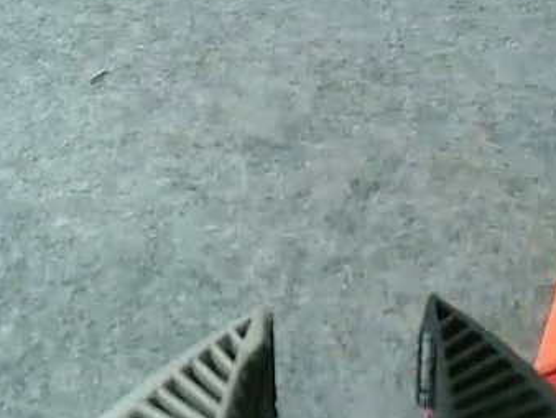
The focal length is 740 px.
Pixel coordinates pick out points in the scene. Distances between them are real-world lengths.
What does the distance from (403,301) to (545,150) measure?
0.248 ft

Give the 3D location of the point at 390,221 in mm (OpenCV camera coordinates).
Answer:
(37, 4, 240)

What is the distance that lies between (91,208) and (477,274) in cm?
14.1

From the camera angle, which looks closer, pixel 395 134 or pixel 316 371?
pixel 316 371

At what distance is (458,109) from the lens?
0.877ft

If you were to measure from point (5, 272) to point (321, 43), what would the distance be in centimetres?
15.0

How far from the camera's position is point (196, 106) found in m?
0.302

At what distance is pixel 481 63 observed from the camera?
0.281m

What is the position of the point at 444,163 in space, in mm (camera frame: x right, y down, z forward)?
(57, -16, 251)

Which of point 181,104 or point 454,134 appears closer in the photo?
point 454,134

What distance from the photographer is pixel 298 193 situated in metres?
0.256

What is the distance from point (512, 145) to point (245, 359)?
168 millimetres

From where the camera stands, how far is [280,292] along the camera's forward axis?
0.233 metres

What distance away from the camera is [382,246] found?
0.234 meters

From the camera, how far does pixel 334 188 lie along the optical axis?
0.254 metres

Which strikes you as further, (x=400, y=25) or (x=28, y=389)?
(x=400, y=25)

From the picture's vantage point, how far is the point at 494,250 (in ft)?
0.737
